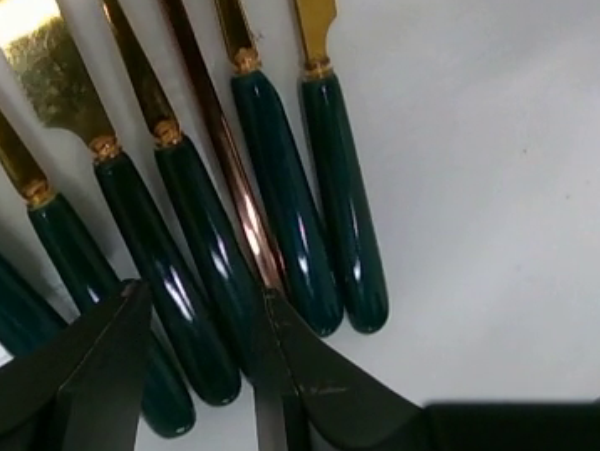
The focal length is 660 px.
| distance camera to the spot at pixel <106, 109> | 16 centimeters |
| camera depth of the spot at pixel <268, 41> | 17 centimeters |
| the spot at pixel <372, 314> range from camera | 20 centimeters |
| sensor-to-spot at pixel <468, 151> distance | 22 centimeters |
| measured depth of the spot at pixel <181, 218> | 17 centimeters |
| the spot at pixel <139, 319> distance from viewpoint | 15 centimeters |
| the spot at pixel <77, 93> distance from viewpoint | 15 centimeters |
